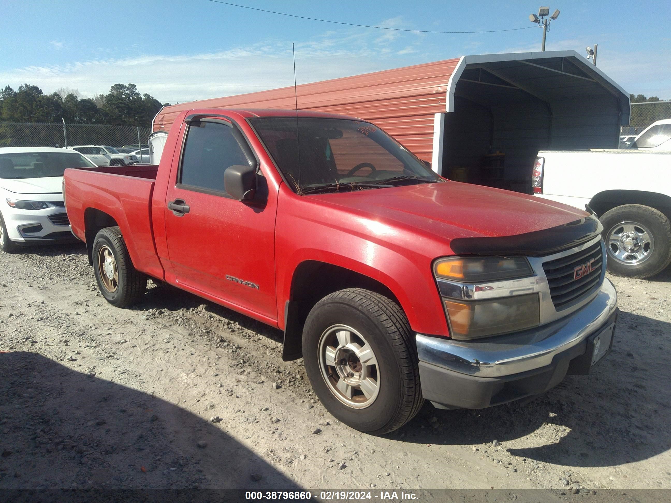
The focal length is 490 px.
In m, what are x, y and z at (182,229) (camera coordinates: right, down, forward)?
(-1.21, -0.17, 3.87)

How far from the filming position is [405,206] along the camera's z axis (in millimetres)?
2881

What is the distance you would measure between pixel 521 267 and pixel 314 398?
167cm

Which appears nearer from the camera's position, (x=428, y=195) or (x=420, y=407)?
(x=420, y=407)

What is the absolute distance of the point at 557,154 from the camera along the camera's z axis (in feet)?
21.1

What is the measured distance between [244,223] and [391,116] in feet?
23.4

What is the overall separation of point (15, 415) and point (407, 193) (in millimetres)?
2871

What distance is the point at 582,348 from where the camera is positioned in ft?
8.52

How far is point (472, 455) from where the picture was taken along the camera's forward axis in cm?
274

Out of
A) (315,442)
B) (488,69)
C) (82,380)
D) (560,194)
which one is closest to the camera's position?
(315,442)

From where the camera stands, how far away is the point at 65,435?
2877mm

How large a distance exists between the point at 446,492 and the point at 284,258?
1586 millimetres

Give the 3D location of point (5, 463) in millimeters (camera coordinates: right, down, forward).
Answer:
(-1769, 1135, 2627)

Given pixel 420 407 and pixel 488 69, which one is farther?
pixel 488 69

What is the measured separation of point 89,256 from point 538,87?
34.4ft

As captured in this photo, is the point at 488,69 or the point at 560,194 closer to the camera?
the point at 560,194

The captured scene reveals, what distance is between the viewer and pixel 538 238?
2518 millimetres

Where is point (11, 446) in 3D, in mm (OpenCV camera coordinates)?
(-1826, 1102, 2766)

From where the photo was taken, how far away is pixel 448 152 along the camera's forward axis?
15273 millimetres

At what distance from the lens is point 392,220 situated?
2604mm

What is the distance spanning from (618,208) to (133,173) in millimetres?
5980

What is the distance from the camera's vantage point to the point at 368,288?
119 inches

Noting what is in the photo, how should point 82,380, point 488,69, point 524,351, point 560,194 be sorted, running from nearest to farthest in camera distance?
point 524,351, point 82,380, point 560,194, point 488,69
